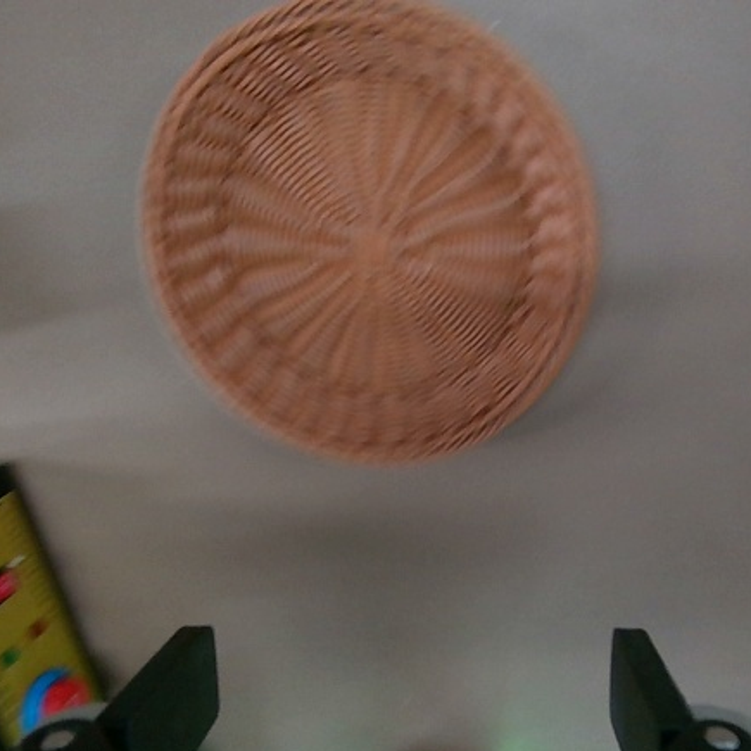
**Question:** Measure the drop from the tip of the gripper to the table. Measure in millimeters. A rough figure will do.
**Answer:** roughly 355 mm

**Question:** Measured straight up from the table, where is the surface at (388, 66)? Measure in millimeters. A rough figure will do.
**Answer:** roughly 18 mm

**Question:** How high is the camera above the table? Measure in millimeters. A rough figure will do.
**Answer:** roughly 486 mm

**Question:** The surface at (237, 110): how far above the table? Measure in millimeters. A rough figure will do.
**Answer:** roughly 27 mm

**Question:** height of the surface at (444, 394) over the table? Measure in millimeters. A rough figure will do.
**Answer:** roughly 22 mm

